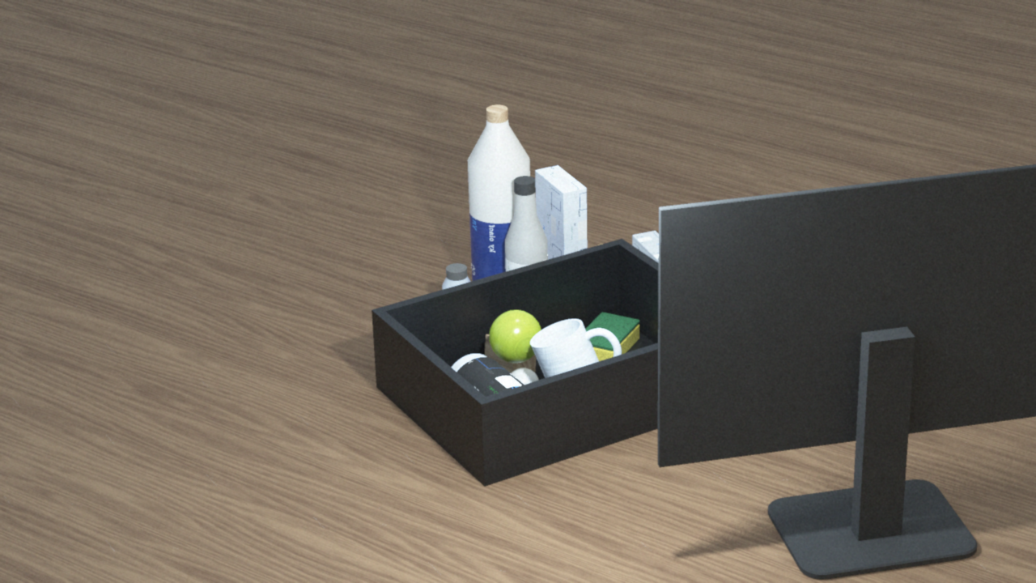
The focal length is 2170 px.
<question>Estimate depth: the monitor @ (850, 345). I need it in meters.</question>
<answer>2.49 meters</answer>
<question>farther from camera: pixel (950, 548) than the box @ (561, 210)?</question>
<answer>no</answer>
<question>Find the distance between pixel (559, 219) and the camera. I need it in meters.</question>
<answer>3.15 meters</answer>
